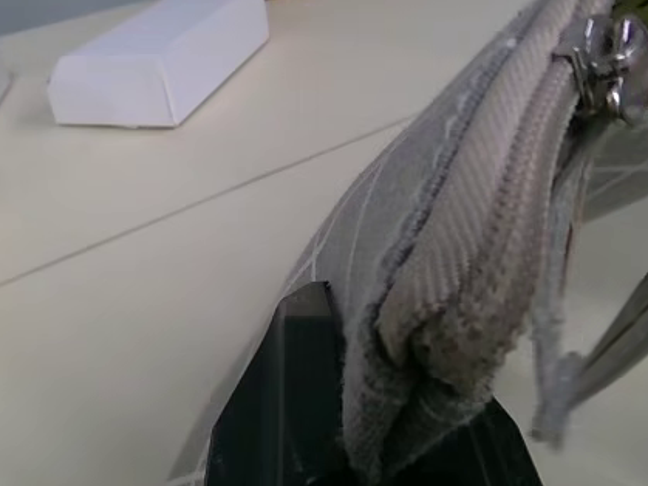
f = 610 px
### What is the distance between the camera and the zipper slider at (608, 47), in centimetres? Answer in JSON.
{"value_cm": 6.5}

### Compute the norm of the vector from point (594, 147) to the zipper slider at (608, 47). I need it in centimetres. Answer in JSON.
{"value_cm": 1.1}

### Depth reading at point (594, 147), in centimetres? Answer in JSON.
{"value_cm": 7.2}

